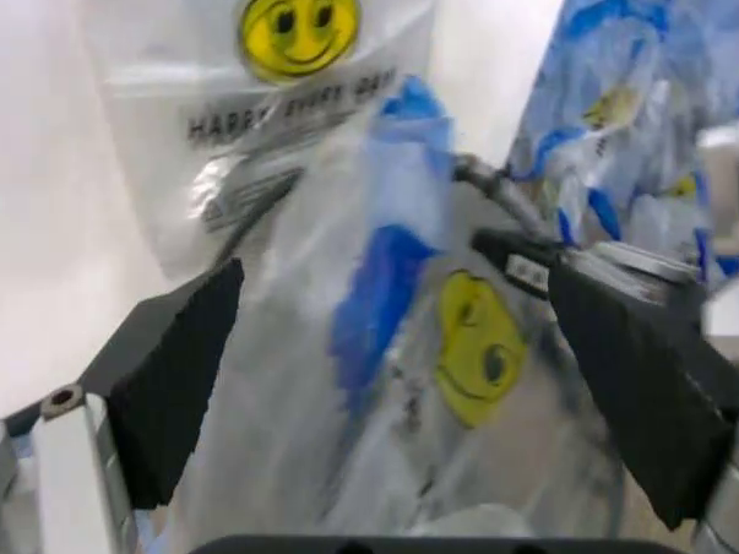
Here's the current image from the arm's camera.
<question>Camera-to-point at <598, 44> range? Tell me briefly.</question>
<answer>Maybe 806 millimetres.</answer>
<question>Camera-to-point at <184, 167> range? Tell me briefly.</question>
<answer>Looks like 352 millimetres.</answer>
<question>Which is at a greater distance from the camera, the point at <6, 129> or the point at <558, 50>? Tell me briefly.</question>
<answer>The point at <558, 50>, by depth.</answer>
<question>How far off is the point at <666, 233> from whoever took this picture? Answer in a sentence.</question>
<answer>I'd say 722 millimetres.</answer>
